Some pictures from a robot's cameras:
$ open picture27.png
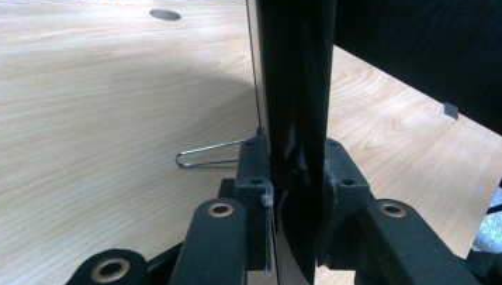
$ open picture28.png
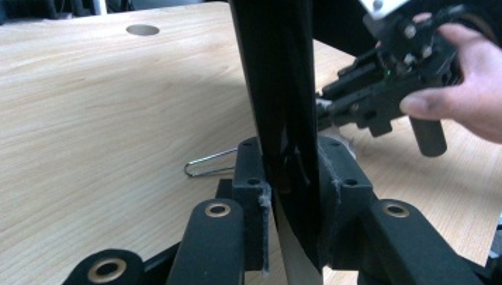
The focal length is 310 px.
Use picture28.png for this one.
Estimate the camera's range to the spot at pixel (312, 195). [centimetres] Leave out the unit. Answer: 8.2
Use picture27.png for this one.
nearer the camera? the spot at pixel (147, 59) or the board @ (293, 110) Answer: board @ (293, 110)
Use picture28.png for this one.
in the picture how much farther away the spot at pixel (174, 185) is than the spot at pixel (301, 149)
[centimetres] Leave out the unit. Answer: 16.8
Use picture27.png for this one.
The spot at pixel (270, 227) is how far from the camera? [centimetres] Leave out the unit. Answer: 8.2
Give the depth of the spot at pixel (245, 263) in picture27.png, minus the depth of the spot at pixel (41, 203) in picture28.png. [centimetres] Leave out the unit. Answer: -15.2
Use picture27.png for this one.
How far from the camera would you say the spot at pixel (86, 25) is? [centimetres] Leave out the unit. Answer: 42.0
